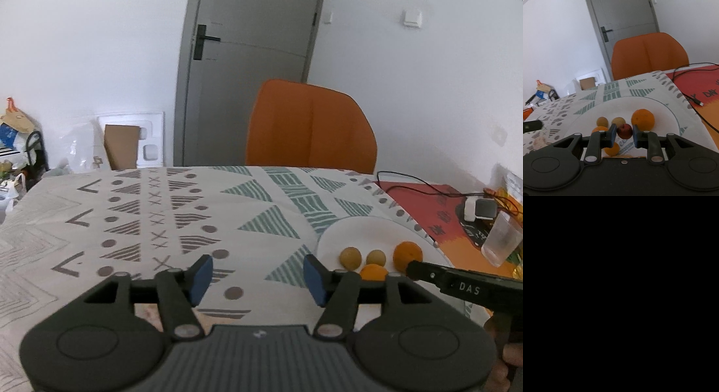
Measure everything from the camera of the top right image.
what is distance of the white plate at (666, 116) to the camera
17 centimetres
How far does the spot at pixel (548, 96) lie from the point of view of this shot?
153 centimetres
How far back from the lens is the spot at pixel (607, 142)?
9 centimetres
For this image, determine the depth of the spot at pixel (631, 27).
133 centimetres
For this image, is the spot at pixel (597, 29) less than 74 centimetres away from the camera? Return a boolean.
false
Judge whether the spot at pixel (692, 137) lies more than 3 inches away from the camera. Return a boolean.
true
